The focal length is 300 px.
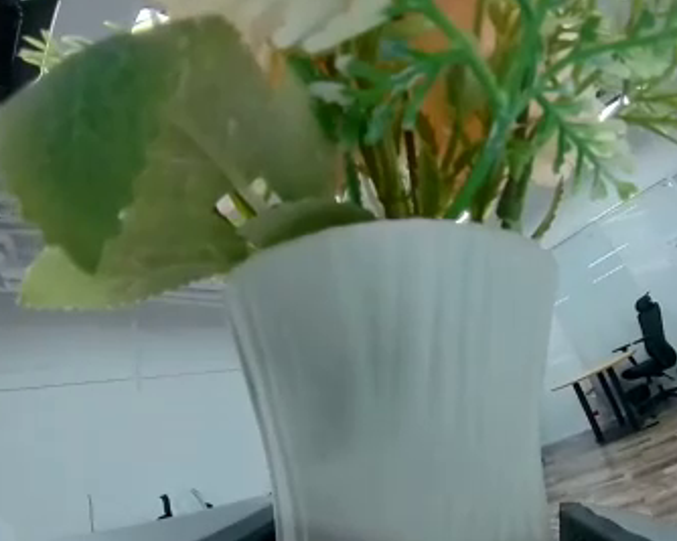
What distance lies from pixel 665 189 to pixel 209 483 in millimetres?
6186

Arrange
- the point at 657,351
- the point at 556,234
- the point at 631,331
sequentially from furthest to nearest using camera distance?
the point at 556,234
the point at 631,331
the point at 657,351

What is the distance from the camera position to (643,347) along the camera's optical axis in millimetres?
2403

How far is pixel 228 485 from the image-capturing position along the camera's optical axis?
2.513 metres

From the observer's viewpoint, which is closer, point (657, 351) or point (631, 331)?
point (657, 351)

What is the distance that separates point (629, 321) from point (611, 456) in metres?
1.935

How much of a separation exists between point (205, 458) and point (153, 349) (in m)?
1.241

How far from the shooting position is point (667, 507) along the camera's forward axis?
0.619 metres

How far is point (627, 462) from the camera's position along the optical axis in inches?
51.49

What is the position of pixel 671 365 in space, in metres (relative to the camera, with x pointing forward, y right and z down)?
(1.879, 3.420, 0.771)

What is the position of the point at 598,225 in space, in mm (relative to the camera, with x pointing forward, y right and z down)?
(3183, 3295, -806)

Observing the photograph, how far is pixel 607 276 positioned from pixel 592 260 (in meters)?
0.292

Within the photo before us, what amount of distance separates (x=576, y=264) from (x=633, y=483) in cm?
302.0

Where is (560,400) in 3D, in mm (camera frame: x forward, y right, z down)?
(3014, 2846, 1585)

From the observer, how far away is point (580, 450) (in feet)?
6.944

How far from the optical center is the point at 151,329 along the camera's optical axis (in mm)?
3201

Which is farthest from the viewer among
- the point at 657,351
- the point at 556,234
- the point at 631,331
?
the point at 556,234

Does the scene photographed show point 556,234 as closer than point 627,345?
No

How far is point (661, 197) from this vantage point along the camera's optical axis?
102.59 inches

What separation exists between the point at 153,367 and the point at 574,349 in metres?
4.932

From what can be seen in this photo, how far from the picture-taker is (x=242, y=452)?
2.804 meters

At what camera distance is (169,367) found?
3072 millimetres

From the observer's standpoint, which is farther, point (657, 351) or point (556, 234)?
point (556, 234)
